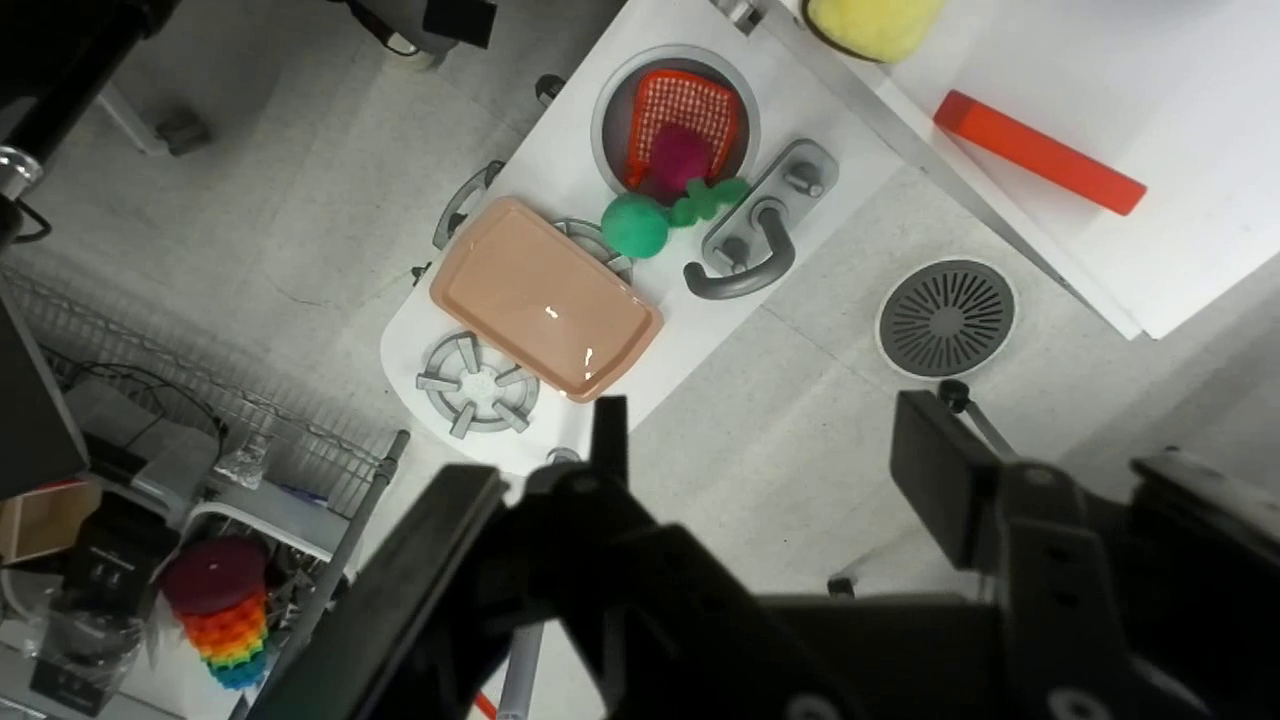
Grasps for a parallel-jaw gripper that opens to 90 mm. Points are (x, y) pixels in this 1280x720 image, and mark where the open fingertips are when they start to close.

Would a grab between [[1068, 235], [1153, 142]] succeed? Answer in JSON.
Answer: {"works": true}

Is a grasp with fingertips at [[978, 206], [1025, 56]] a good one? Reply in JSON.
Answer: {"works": true}

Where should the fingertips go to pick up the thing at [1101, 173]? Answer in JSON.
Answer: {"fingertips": [[1005, 187], [1058, 110]]}

